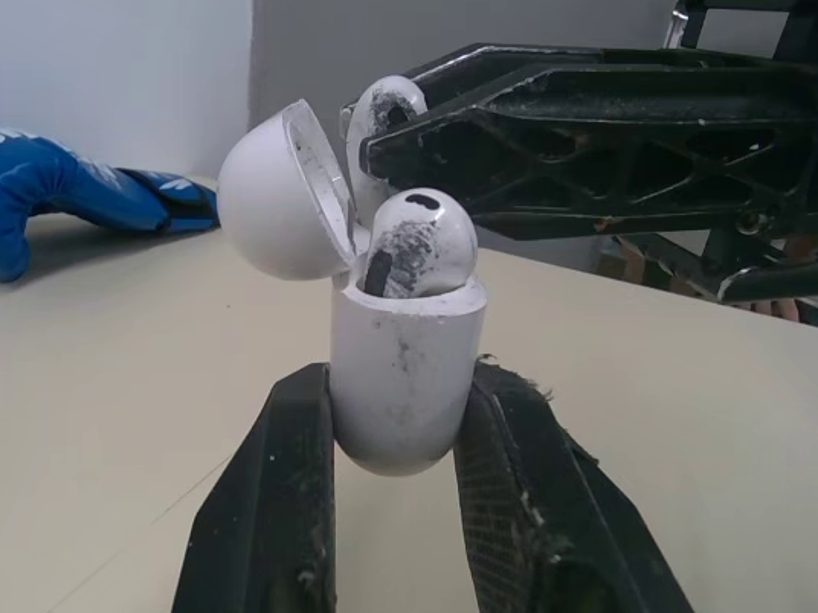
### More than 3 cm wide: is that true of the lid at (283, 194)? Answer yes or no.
no

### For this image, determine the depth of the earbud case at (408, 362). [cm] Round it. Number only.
7

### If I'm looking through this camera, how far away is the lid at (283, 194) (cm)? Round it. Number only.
7

